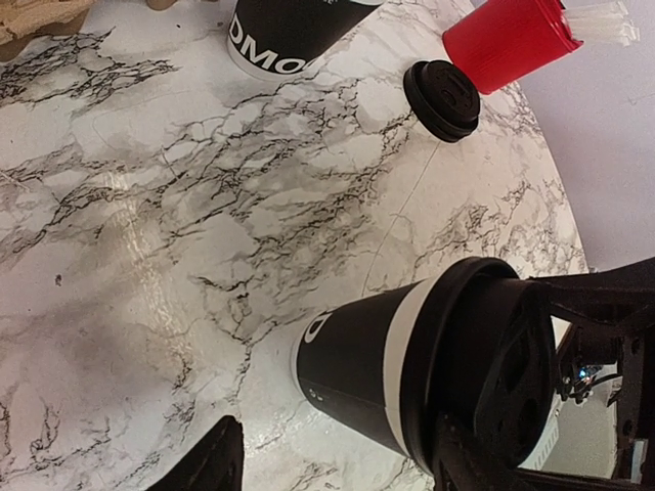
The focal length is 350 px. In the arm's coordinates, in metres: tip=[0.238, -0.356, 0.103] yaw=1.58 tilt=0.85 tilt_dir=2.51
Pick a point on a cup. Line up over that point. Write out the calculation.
Cup: at (276, 36)
Spot straight below the gripper: (238, 385)
Offset right in the image ~ -0.004 m
Offset up in the image ~ 0.192 m
Image right, in the arm's axes = (cos(yaw), sin(yaw)) = (cos(1.58), sin(1.58)) = (-0.009, 1.000)
Image up, in the arm's axes = (-sin(yaw), cos(yaw)) = (-1.000, -0.009)
Move = offset right * image right + offset up * image up = -0.004 * (-0.009, 1.000) + 0.192 * (-1.000, -0.009) = (-0.192, -0.006) m
New position = tip + move = (0.238, -0.356) + (-0.192, -0.006) = (0.046, -0.362) m
Distance to move = sqrt((-0.192)**2 + (-0.006)**2) = 0.192 m
Lined up before moving (within 0.02 m)? 0.192 >= 0.02, so no
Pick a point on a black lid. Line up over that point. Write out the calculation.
Black lid: at (442, 96)
Spot straight below the gripper: (238, 385)
Offset right in the image ~ 0.165 m
Offset up in the image ~ 0.229 m
Image right, in the arm's axes = (cos(yaw), sin(yaw)) = (cos(1.58), sin(1.58)) = (-0.009, 1.000)
Image up, in the arm's axes = (-sin(yaw), cos(yaw)) = (-1.000, -0.009)
Move = offset right * image right + offset up * image up = 0.165 * (-0.009, 1.000) + 0.229 * (-1.000, -0.009) = (-0.230, 0.163) m
New position = tip + move = (0.238, -0.356) + (-0.230, 0.163) = (0.008, -0.193) m
Distance to move = sqrt((-0.230)**2 + 0.163**2) = 0.282 m
Lined up before moving (within 0.02 m)? 0.282 >= 0.02, so no
